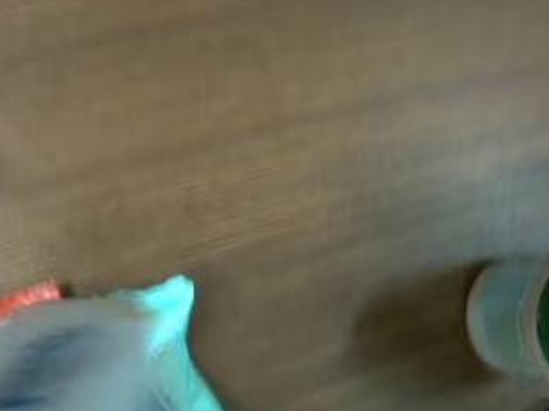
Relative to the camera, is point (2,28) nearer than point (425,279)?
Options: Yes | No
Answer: Yes
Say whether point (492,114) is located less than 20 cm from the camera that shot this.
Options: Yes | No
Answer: No
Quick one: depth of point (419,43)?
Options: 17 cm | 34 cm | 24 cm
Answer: 34 cm
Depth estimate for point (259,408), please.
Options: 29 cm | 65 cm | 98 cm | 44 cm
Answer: 29 cm
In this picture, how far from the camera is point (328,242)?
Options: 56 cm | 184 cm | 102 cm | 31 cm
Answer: 31 cm
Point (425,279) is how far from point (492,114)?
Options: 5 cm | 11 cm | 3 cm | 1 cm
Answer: 11 cm
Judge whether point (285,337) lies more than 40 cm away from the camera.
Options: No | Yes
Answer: No
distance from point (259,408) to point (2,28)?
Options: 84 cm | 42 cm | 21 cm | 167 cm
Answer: 21 cm
